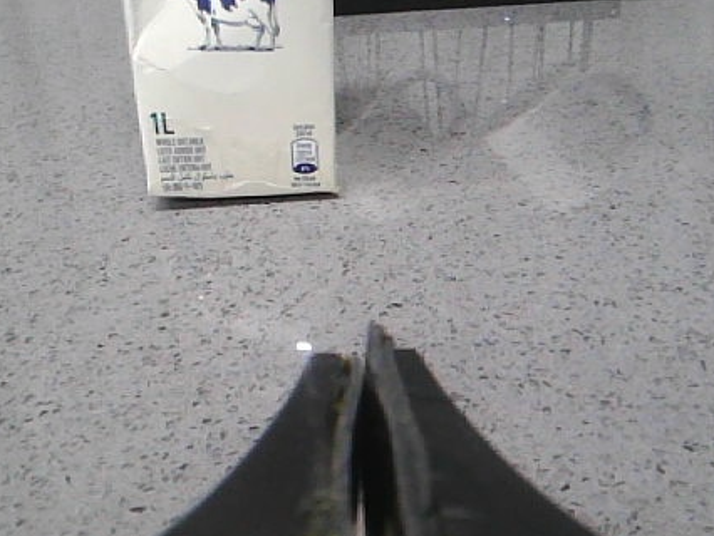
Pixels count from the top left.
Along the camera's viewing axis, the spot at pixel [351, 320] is 0.253 m out.
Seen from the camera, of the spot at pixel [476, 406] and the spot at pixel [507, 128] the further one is the spot at pixel [507, 128].
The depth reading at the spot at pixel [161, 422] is 0.217 m.
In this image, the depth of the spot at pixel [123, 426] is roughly 0.216 m.
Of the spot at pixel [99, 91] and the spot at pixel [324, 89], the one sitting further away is the spot at pixel [99, 91].
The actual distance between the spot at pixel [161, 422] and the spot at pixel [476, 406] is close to 0.082 m.
